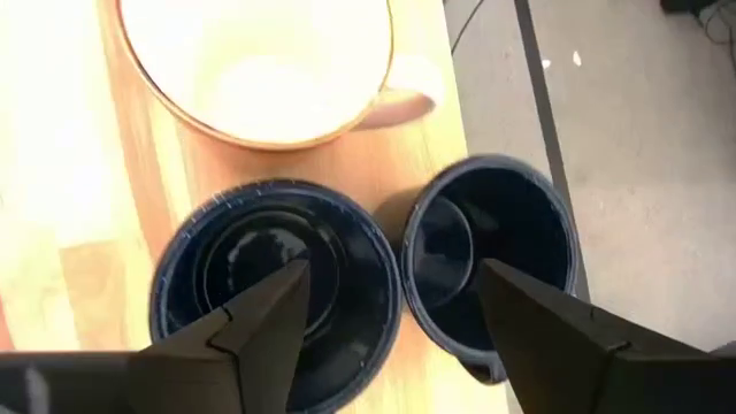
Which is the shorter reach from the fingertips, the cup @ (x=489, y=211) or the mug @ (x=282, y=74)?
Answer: The mug.
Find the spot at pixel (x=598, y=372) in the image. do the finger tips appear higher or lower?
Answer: Higher.
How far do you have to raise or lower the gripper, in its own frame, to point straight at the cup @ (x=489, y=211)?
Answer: 3.2 cm down.
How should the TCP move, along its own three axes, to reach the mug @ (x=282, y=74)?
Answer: 4.0 cm left, 5.4 cm up and 4.2 cm forward.
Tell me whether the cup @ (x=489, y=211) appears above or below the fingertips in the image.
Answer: Above.
